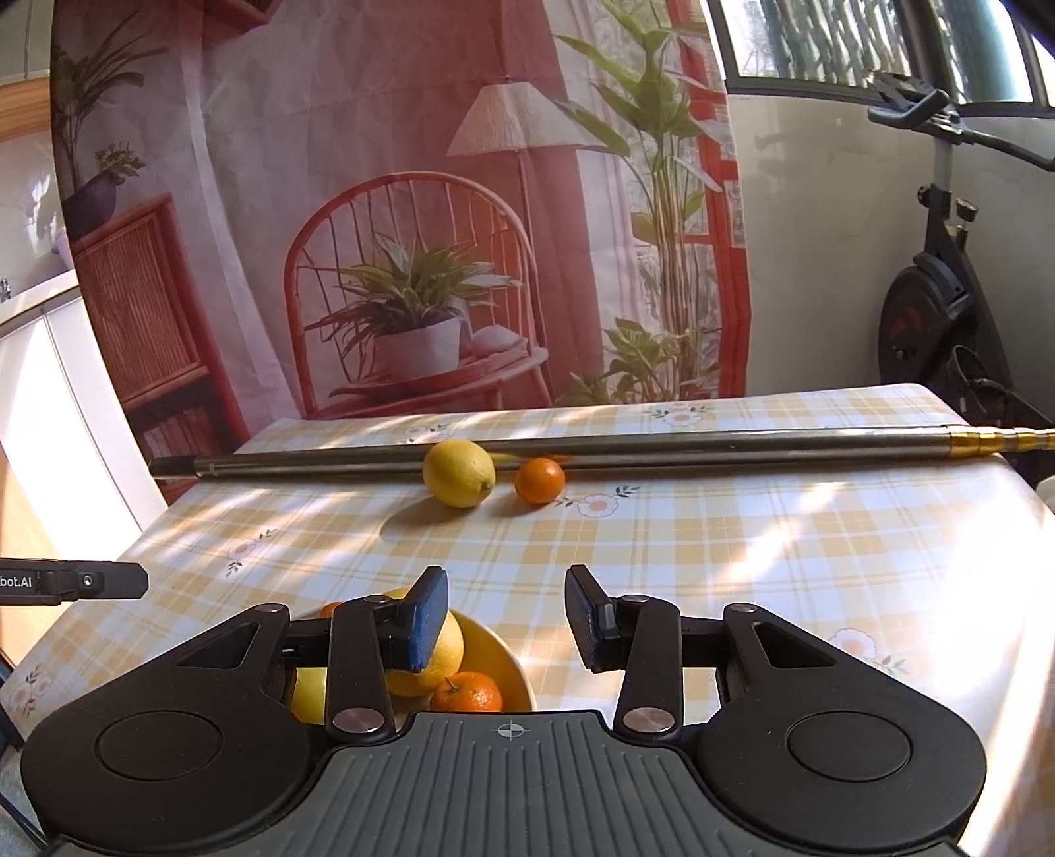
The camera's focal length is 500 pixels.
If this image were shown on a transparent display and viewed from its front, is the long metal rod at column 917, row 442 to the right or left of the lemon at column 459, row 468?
Right
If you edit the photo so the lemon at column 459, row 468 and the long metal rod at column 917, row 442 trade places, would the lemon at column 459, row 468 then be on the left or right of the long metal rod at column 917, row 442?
Right
